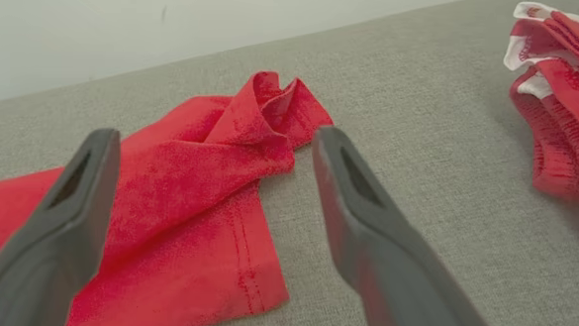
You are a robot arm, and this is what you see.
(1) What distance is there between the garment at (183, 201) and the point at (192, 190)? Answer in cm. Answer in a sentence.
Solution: It's about 0.7 centimetres.
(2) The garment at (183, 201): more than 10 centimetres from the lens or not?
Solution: Yes
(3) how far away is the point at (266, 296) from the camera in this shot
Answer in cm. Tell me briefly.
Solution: Roughly 21.4 centimetres from the viewpoint.
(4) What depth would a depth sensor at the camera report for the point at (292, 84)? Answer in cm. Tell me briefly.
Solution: Approximately 28.1 centimetres.
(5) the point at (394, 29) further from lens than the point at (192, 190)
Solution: Yes
